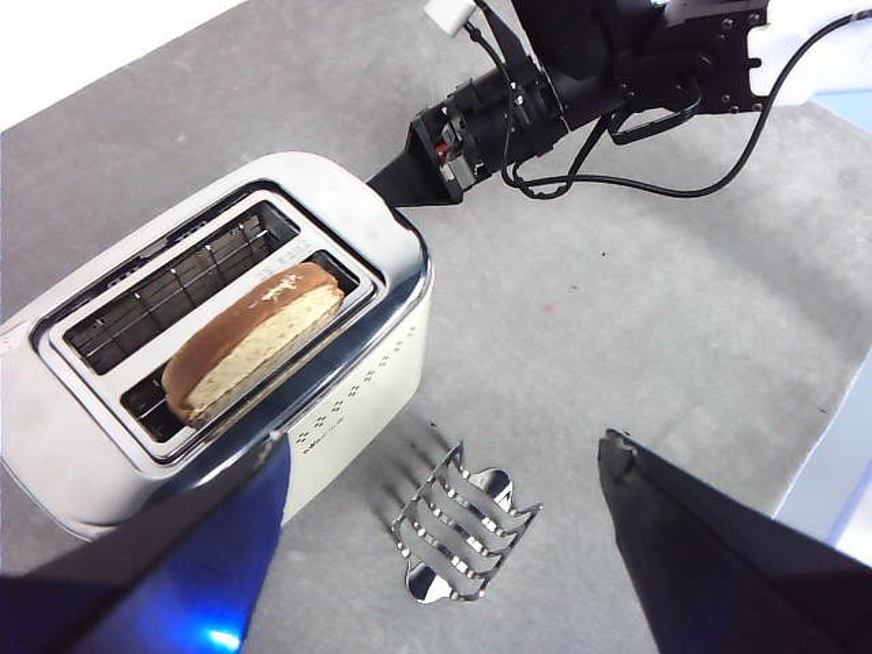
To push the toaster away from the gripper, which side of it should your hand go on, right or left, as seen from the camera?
right
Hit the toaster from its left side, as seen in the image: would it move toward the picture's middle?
yes
